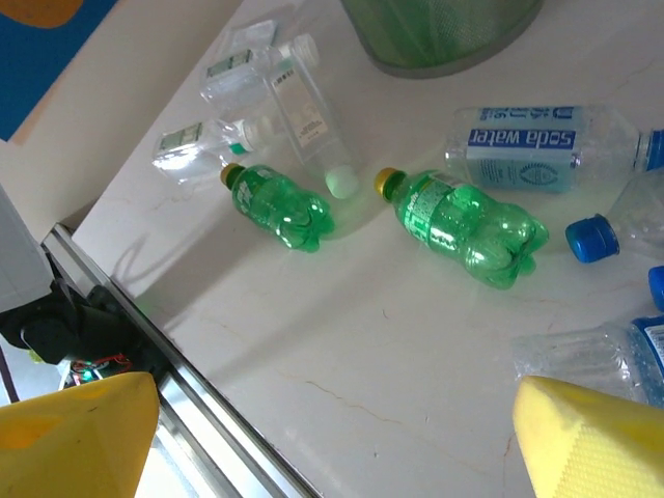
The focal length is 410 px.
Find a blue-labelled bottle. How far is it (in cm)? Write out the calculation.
Pixel: (550, 149)
Opposite edges: (553, 107), (555, 192)
Size in the image = √((555 − 553)² + (192 − 107)²) = 85 px
True size ≈ 6.6 cm
Depth = focal length × true size ÷ size in the image = 410 × 6.6 ÷ 85 = 31.8 cm
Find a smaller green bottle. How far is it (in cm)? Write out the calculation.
Pixel: (268, 197)
Opposite edges: (259, 226), (291, 180)
Size in the image = √((291 − 259)² + (226 − 180)²) = 56 px
True size ≈ 5.7 cm
Depth = focal length × true size ÷ size in the image = 410 × 5.7 ÷ 56 = 41.7 cm
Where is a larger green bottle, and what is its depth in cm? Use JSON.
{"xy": [488, 233], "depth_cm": 29.3}
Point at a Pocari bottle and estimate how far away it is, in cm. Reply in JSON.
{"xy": [614, 358], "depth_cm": 27.6}
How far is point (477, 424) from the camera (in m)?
0.297
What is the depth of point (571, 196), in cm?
33.0
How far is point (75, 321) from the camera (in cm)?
41.8
